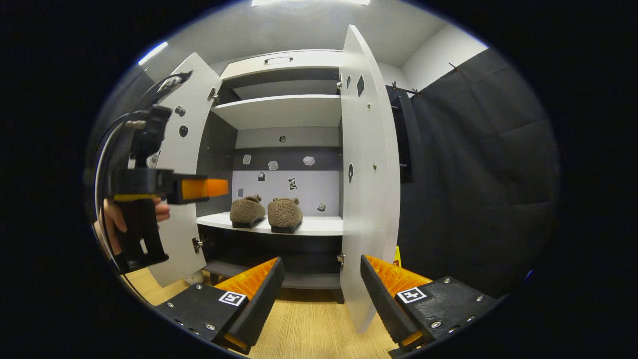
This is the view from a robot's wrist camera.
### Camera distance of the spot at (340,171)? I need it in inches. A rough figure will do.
about 28 inches

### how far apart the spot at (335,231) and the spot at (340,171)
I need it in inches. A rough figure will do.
about 14 inches

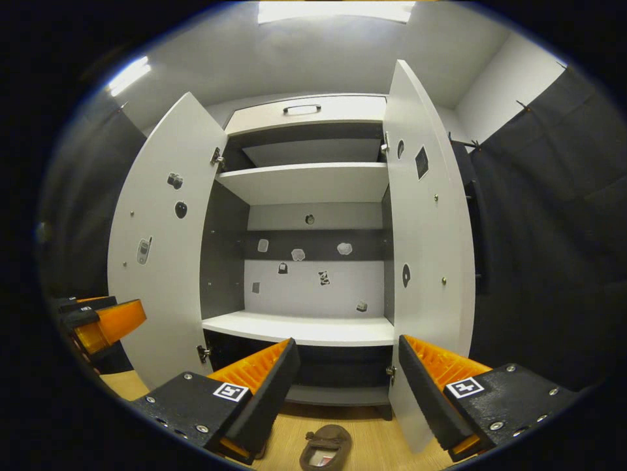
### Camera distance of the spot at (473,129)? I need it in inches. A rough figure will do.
about 51 inches

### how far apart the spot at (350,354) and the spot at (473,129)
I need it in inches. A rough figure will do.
about 88 inches

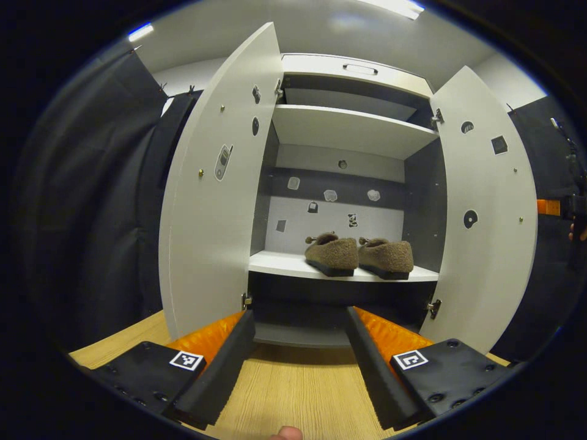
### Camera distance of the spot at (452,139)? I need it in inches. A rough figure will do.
about 14 inches

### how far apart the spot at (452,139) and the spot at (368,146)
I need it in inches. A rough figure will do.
about 13 inches

